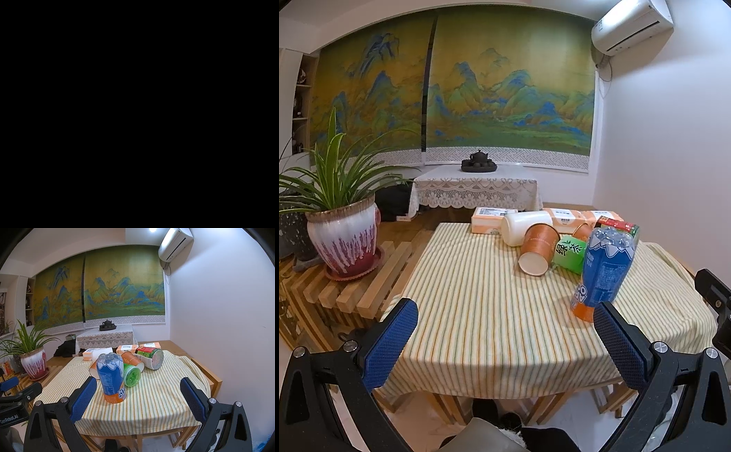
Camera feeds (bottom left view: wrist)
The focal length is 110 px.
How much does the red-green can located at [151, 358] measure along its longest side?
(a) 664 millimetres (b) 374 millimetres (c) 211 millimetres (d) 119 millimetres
(d)
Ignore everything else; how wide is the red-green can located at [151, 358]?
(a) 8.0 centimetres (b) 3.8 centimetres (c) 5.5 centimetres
(a)
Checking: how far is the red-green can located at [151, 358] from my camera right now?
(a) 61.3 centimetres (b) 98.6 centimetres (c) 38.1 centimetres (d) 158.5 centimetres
(c)
